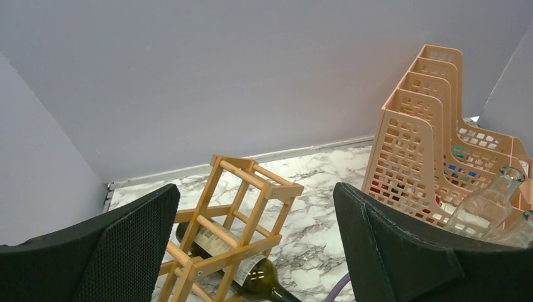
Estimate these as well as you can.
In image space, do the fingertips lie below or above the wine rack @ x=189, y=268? above
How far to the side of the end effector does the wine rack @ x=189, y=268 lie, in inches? left 3.5 inches
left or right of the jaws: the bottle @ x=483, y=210 right
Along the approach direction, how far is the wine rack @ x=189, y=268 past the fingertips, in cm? 2.5 centimetres
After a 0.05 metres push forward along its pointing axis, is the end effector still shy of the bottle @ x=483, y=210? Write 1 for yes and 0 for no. 1
